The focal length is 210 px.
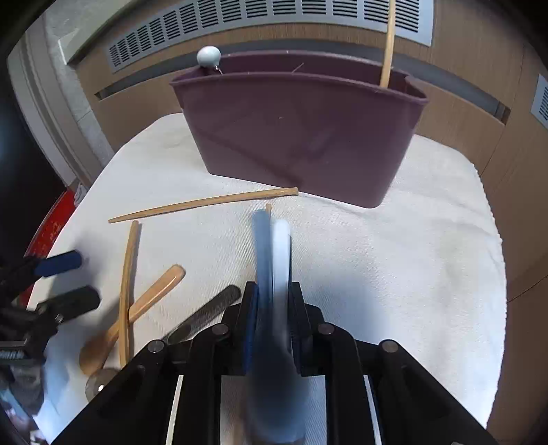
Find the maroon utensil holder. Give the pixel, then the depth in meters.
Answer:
(302, 137), 0.138 meters

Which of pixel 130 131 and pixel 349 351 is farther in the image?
pixel 130 131

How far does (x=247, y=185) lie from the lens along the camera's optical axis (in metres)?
0.20

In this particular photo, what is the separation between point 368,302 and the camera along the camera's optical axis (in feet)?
0.40

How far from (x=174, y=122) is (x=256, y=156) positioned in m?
0.25

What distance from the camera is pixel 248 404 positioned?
9.1 cm

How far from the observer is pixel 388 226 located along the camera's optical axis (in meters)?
0.16

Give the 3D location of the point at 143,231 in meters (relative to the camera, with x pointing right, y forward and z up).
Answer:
(-0.124, 0.176, -0.007)

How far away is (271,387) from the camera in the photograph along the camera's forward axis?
0.318 ft

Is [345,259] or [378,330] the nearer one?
[378,330]

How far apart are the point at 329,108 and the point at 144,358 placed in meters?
0.15

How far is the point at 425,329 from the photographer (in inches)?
4.01

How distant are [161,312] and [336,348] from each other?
0.12 meters

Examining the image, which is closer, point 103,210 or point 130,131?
point 103,210

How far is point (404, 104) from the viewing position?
8.9 cm

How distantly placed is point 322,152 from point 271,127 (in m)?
0.04

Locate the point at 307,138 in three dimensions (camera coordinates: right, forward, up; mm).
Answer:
(23, 137, 58)

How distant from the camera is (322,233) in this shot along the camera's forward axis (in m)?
0.16
